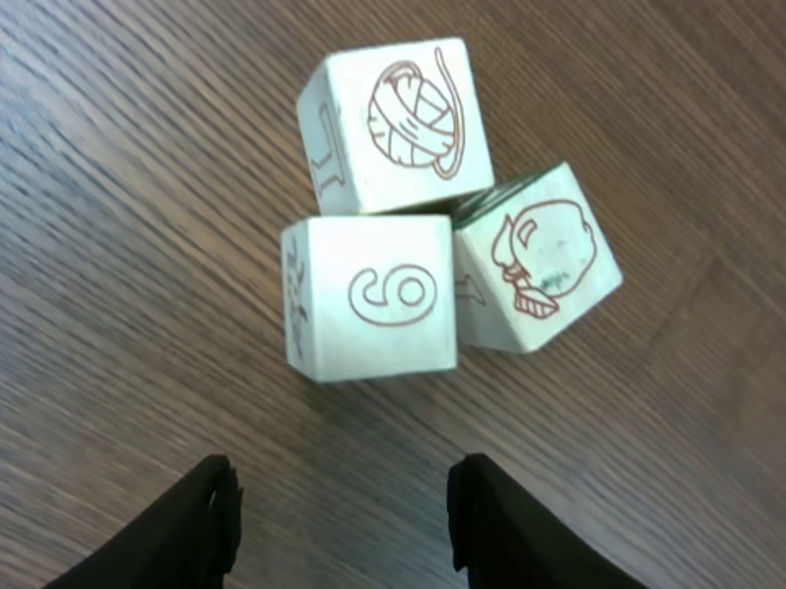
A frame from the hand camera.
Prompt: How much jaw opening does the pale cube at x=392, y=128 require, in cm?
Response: 3.7 cm

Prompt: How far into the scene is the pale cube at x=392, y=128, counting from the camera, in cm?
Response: 9.9 cm

